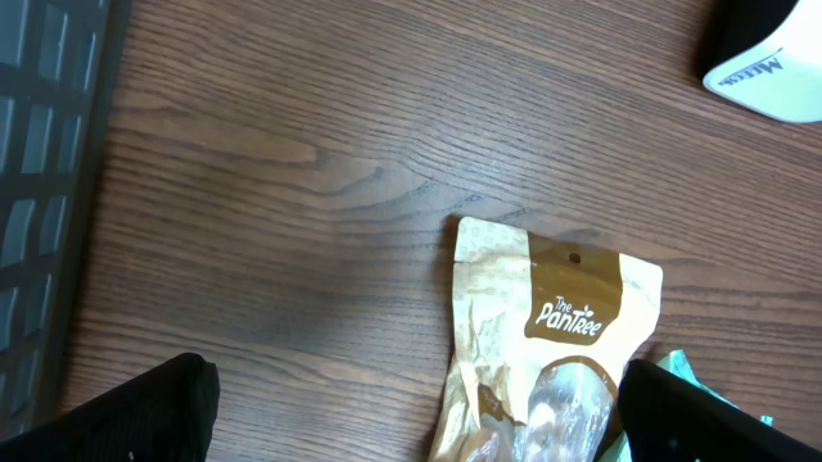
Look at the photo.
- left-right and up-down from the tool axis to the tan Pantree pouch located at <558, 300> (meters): 0.082 to the right, 0.066 down
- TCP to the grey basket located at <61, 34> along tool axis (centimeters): 10.5
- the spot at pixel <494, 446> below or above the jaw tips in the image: below
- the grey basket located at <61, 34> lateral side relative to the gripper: left
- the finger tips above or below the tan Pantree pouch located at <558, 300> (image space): below
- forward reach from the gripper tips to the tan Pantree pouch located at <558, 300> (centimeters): 12.3
